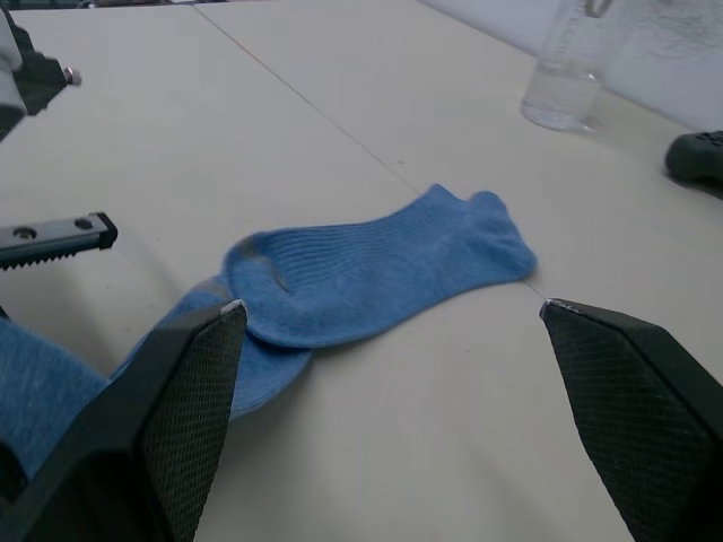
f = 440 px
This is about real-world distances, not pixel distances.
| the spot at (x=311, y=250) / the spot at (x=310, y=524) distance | 13.9 cm |
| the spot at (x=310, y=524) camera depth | 15.5 cm |
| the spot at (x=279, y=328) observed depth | 20.6 cm |
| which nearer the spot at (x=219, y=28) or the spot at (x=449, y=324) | the spot at (x=449, y=324) |
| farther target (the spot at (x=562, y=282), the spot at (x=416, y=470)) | the spot at (x=562, y=282) |
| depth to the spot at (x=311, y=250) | 25.0 cm |
